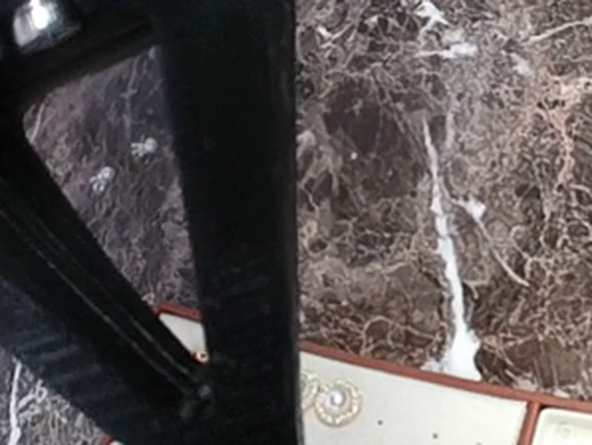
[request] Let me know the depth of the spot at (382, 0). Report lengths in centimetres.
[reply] Roughly 31.8cm.
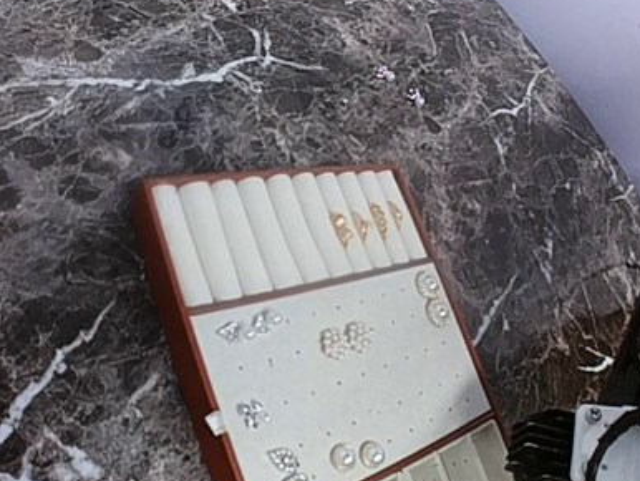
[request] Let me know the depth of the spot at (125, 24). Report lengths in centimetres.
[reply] Roughly 29.5cm.
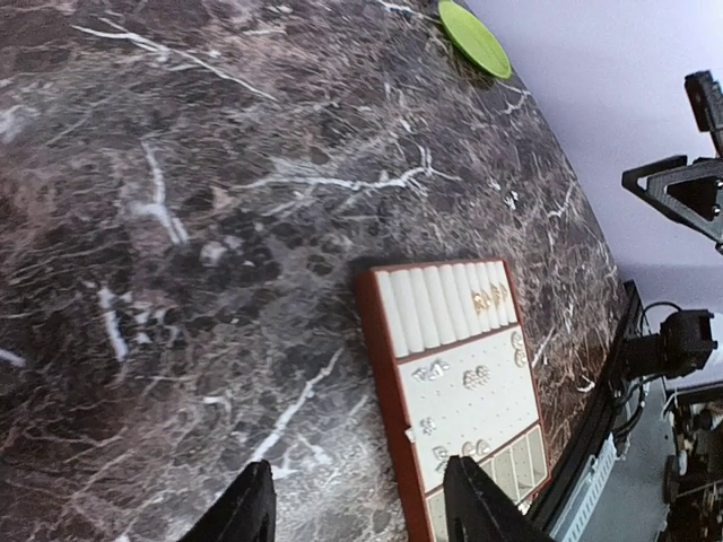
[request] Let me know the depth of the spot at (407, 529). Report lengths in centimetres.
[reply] Roughly 22.6cm.
